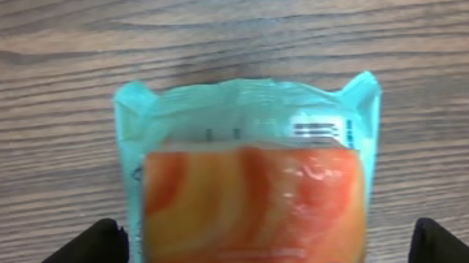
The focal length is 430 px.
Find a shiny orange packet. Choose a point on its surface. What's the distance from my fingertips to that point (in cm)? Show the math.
Where the fingertips would meet: at (256, 243), depth ≈ 9.5 cm
Shiny orange packet: at (254, 210), depth ≈ 9.5 cm
Ahead = object depth - fingertip depth = 9.5 - 9.5 = 0.0 cm
Right of the fingertips ≈ 0.0 cm
Down from the fingertips ≈ -0.8 cm
Straight-line distance = √(ahead² + right² + down²) = √(0.0² + 0.0² + (-0.8)²) = 0.8 cm
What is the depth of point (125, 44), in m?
0.218
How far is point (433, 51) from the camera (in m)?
0.230
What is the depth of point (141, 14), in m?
0.218
